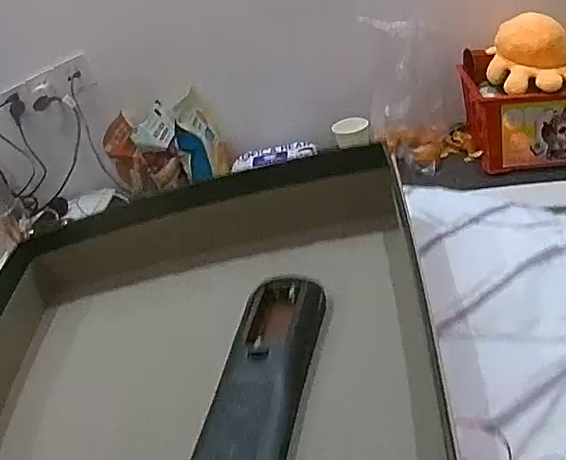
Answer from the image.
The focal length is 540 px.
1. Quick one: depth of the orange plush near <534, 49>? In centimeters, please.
87.0 cm
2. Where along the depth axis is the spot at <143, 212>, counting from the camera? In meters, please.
0.371 m
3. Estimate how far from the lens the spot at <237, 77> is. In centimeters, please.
115.0 cm
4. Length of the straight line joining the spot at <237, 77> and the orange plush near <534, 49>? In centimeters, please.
60.2 cm
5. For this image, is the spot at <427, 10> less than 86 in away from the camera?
yes
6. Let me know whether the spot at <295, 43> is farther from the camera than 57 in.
no
